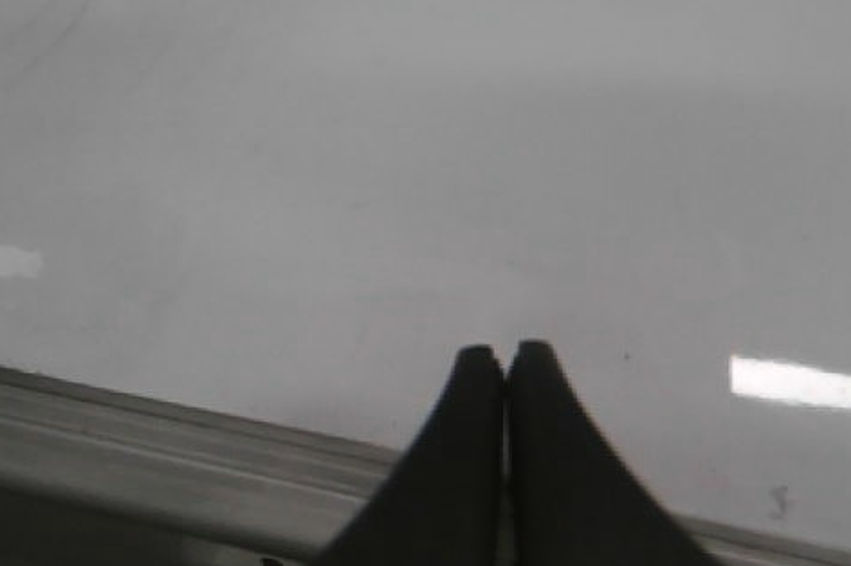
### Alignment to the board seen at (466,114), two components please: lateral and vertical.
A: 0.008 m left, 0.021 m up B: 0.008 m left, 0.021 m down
A: 0.008 m left, 0.021 m up

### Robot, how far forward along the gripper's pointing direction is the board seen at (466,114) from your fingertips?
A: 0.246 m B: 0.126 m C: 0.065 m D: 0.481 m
C: 0.065 m

